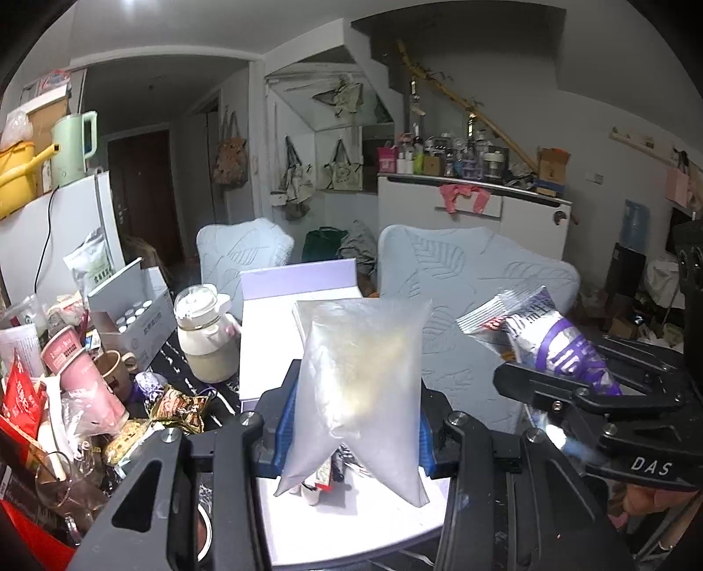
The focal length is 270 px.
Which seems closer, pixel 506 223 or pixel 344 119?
pixel 506 223

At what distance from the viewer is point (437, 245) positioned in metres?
0.569

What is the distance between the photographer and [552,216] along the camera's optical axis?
1.065 meters

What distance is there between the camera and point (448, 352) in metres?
0.545

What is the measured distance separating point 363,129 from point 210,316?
8.552ft

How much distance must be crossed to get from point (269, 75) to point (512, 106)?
1.701 meters

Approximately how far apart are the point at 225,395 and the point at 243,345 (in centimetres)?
9.9

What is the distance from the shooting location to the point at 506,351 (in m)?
0.134

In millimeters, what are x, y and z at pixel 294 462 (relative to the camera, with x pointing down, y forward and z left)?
(51, 71, 17)

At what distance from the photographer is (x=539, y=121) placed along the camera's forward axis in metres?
1.148

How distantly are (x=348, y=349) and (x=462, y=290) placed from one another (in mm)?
507

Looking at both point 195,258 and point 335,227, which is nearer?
point 335,227

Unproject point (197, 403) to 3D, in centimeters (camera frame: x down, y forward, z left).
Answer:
(16.3, 34.3, 23.6)

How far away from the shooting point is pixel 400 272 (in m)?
0.590

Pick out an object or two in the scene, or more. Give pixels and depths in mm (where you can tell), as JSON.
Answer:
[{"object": "cream lidded jar", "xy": [207, 343], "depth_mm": 375}, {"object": "dark marbled table", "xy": [220, 409], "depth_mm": 371}, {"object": "pink cup", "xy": [84, 378]}, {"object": "clear plastic bag", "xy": [358, 395]}]

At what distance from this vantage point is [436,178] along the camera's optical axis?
1.383m

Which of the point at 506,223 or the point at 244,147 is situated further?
the point at 244,147

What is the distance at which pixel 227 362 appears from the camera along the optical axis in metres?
0.413
